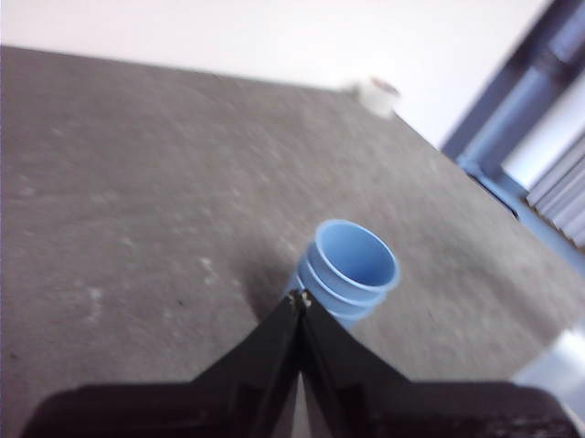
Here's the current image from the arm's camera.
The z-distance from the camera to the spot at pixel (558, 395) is 0.581 m.
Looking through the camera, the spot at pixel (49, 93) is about 0.600 m away.
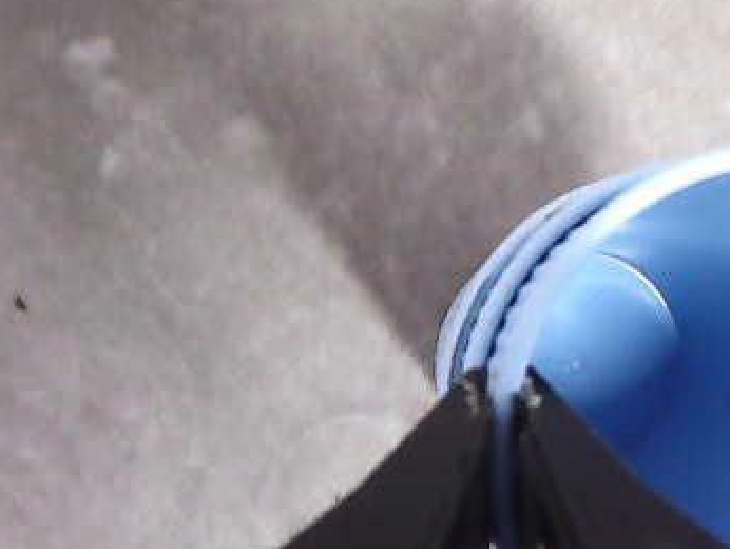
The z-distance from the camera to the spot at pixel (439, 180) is 0.276 m.
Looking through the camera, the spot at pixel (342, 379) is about 0.271 m away.
